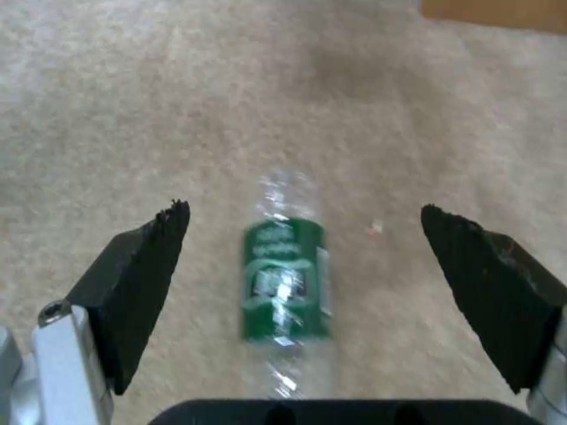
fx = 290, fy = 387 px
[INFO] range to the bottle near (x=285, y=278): 18.5 cm.
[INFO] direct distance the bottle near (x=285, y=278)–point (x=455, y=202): 22.2 cm.
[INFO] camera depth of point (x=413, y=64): 37.8 cm.
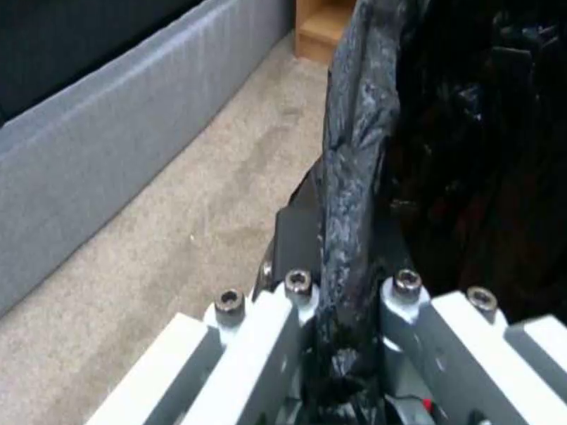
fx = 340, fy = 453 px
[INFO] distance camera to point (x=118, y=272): 56.7 cm.
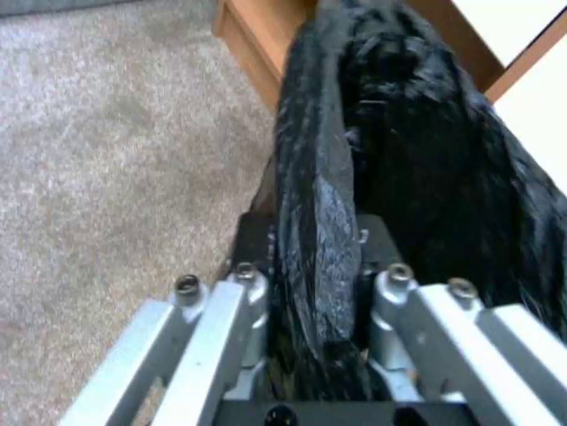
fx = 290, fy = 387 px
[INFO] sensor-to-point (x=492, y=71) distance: 29.7 cm.
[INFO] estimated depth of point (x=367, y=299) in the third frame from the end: 24.9 cm.
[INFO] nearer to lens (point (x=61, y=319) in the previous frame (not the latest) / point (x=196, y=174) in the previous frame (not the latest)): Point (x=61, y=319) in the previous frame (not the latest).
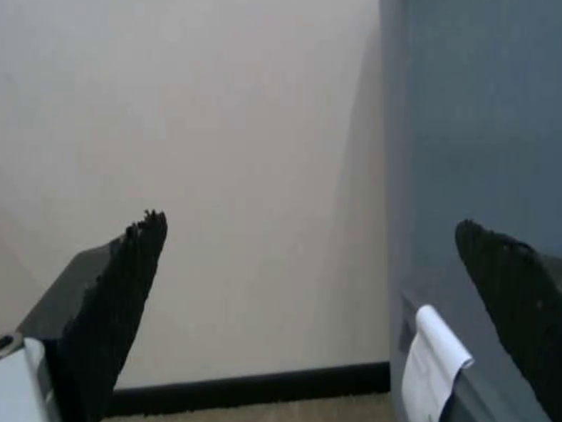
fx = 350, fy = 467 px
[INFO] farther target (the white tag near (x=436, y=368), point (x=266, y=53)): Point (x=266, y=53).
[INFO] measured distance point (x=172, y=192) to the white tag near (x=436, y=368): 51.6 cm.
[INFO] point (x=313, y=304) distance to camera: 68.1 cm.
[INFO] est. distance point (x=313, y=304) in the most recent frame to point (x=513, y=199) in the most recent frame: 36.8 cm.
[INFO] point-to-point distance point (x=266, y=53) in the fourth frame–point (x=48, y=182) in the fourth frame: 45.3 cm.
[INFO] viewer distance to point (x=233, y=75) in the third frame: 52.6 cm.
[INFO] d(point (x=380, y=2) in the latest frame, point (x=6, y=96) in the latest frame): 66.9 cm.
